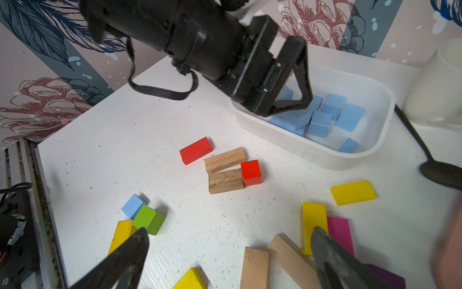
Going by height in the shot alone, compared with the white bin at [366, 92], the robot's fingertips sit lower.
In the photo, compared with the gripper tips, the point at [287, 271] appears lower.
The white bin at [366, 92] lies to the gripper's right.
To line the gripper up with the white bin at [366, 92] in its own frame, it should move 233 mm to the right and 35 mm up.
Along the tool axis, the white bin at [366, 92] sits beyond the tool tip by 224 mm.
